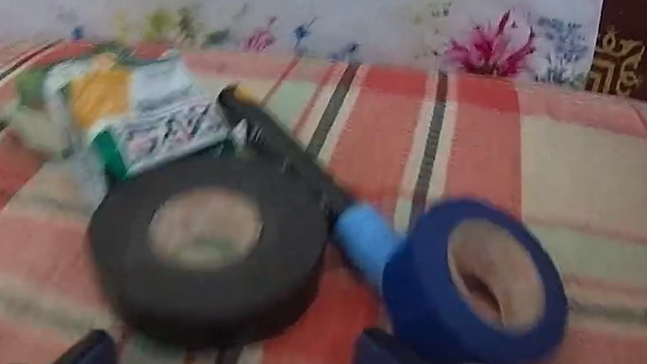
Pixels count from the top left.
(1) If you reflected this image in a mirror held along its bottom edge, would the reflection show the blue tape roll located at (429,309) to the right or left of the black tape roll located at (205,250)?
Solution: Right.
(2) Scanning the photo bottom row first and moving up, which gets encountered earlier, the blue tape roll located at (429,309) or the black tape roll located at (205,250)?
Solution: The blue tape roll.
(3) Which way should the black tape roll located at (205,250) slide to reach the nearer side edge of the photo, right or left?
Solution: Left.
